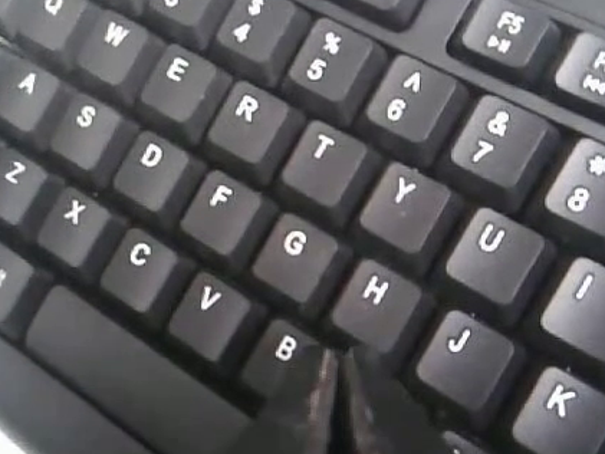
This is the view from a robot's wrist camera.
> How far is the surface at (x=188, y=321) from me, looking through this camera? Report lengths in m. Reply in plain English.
It's about 0.145 meters away.
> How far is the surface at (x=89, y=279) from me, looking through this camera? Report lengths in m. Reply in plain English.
It's about 0.155 meters away.
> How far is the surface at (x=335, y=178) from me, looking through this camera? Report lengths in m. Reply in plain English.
It's about 0.140 meters away.
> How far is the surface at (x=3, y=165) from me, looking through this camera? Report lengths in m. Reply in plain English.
It's about 0.167 meters away.
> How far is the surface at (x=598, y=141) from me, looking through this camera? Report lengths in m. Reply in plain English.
It's about 0.128 meters away.
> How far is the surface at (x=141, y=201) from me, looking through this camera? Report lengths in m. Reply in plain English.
It's about 0.153 meters away.
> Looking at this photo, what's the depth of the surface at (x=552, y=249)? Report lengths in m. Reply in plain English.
Its depth is about 0.127 meters.
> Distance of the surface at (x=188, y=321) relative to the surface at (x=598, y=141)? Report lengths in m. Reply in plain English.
About 0.086 meters apart.
